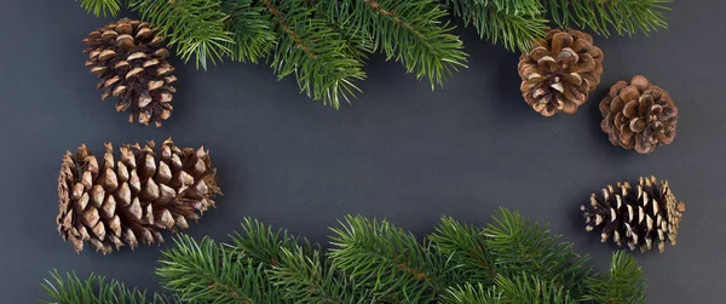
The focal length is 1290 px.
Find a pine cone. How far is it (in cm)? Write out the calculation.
Position in the image: (132, 194)
Edge pixels: (59, 210), (215, 177)
Apparent size = sqrt((215 - 59)**2 + (210 - 177)**2) = 159 px
True size ~ 10.0 cm
Distance = focal length * true size / apparent size = 1290 * 10.0 / 159 = 81.1 cm
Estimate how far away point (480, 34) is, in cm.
85.8
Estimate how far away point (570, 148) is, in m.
0.877
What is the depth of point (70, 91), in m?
0.851
